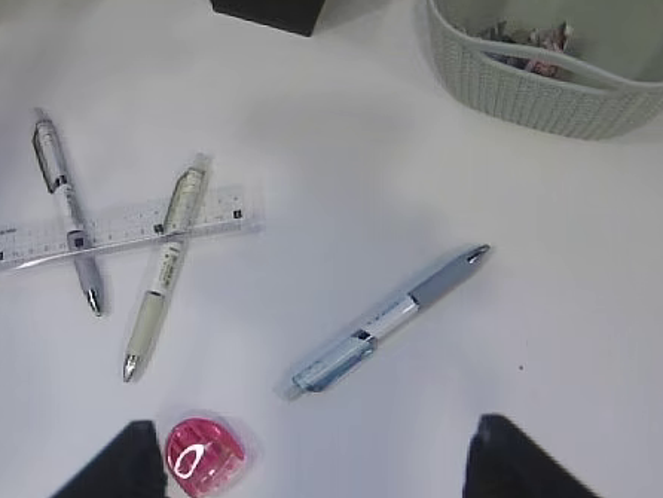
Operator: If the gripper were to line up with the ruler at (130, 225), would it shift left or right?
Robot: left
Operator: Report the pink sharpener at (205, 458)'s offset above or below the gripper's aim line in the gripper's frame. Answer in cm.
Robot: down 17.9
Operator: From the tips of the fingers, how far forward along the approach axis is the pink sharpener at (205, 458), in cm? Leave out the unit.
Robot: 22.7
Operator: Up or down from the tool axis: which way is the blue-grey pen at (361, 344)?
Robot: down
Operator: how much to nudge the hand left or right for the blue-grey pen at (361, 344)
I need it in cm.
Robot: right 3.5
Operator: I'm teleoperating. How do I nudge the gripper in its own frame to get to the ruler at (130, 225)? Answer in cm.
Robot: left 10.6 / down 8.1 / forward 33.3
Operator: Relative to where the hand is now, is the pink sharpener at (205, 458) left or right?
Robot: left
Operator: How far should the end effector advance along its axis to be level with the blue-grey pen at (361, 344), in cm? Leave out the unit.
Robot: 26.4
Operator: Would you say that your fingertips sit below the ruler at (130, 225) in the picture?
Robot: yes
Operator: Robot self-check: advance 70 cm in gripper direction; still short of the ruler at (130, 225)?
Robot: no
